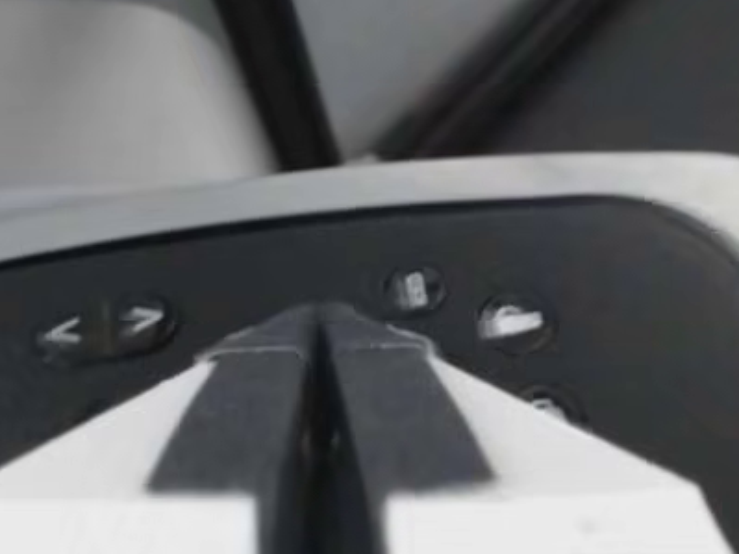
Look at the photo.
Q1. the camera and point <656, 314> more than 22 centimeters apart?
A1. no

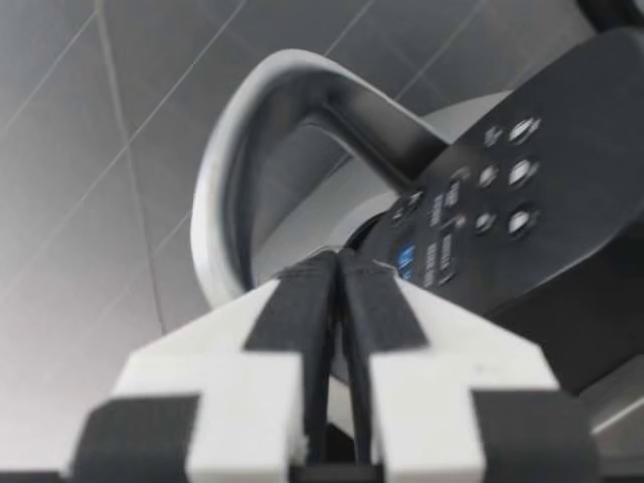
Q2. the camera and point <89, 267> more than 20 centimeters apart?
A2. yes

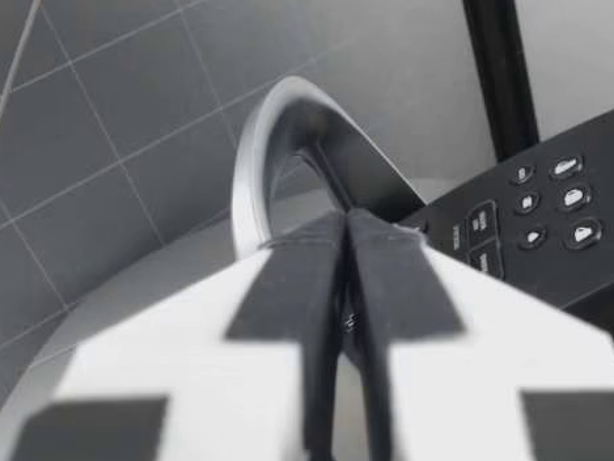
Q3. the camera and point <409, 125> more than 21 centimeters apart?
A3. yes

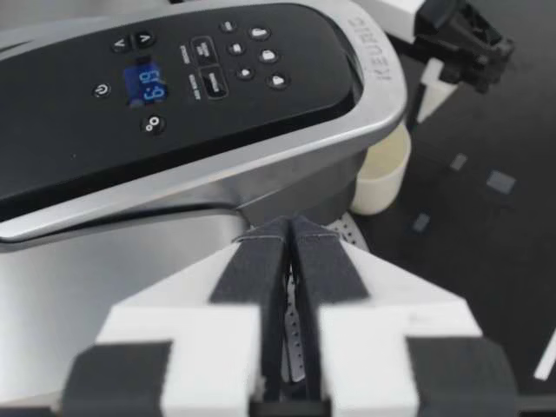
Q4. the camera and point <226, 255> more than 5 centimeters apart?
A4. yes

